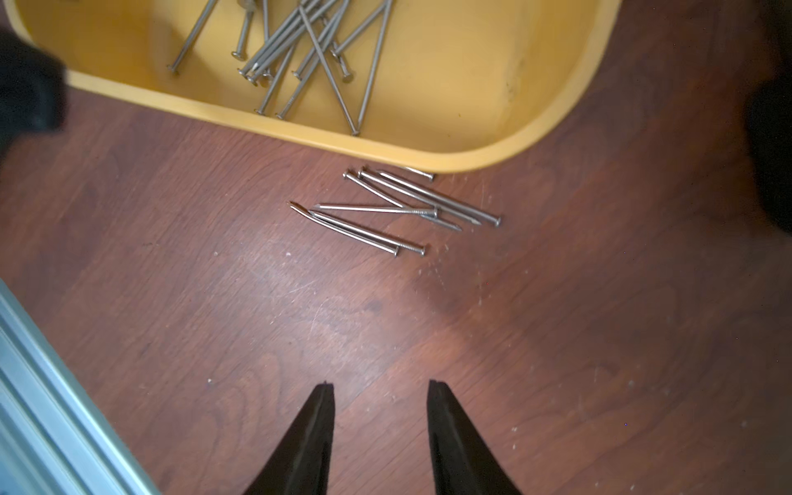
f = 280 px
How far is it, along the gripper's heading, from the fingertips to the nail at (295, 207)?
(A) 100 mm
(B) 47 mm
(A) 100 mm
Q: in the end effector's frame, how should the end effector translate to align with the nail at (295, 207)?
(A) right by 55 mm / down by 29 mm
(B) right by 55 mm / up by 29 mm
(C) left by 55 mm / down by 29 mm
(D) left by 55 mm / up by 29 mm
(D) left by 55 mm / up by 29 mm
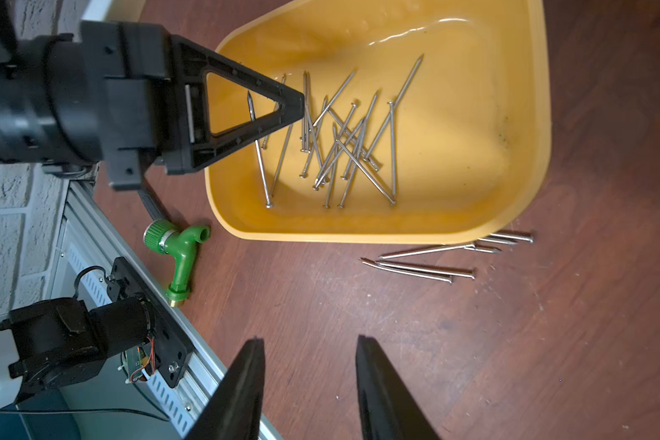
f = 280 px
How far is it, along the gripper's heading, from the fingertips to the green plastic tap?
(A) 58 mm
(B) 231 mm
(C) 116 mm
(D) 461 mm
(B) 231 mm
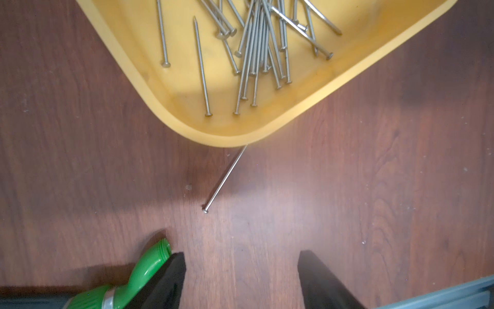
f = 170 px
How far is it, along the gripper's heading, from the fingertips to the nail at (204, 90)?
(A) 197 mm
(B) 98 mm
(B) 98 mm
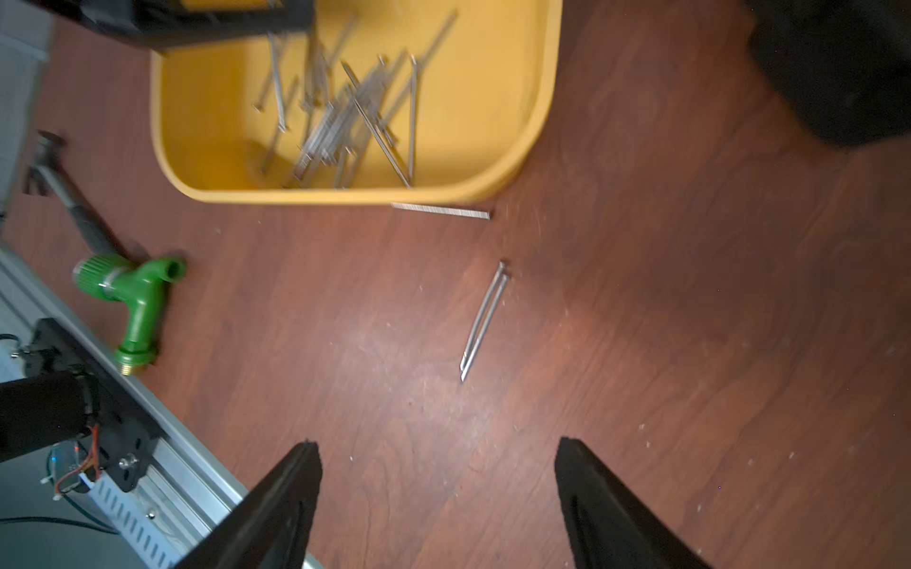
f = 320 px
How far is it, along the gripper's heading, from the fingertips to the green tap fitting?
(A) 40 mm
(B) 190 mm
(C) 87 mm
(B) 190 mm
